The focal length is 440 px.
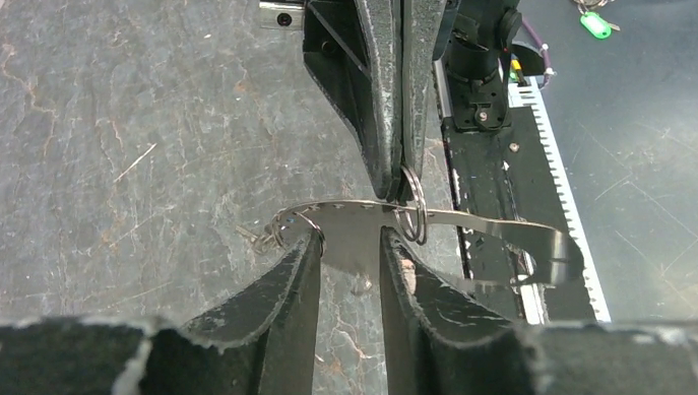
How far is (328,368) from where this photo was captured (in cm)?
42.6

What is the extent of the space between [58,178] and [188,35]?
0.278 meters

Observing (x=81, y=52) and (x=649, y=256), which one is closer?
(x=649, y=256)

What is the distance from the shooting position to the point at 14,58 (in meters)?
0.671

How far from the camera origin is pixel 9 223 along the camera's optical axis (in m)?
0.531

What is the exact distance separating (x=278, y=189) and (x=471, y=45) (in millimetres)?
282

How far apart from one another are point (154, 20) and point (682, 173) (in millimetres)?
759

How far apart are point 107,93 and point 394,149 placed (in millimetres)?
624

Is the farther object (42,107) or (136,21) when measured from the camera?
(136,21)

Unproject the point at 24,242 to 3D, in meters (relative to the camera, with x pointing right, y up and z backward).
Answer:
(-0.380, -0.052, -0.517)

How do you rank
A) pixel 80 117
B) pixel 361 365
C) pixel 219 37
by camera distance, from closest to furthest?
pixel 361 365 < pixel 80 117 < pixel 219 37

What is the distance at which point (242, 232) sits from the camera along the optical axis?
0.501m

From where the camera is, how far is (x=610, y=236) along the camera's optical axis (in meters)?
0.462

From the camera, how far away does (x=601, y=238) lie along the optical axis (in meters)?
0.462

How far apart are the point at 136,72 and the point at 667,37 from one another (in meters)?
0.750

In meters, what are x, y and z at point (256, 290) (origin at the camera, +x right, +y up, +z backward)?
(-0.020, -0.020, -0.094)

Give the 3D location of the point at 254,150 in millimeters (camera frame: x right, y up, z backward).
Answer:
(-119, 59, -552)

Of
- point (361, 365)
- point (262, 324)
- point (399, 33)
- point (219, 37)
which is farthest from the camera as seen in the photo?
point (219, 37)

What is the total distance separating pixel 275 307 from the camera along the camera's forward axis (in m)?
0.085

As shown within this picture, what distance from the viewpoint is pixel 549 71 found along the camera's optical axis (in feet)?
1.869

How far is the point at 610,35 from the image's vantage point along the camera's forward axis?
1.956 feet

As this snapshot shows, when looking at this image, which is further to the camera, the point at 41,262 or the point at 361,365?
the point at 41,262

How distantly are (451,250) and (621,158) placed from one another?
233 mm
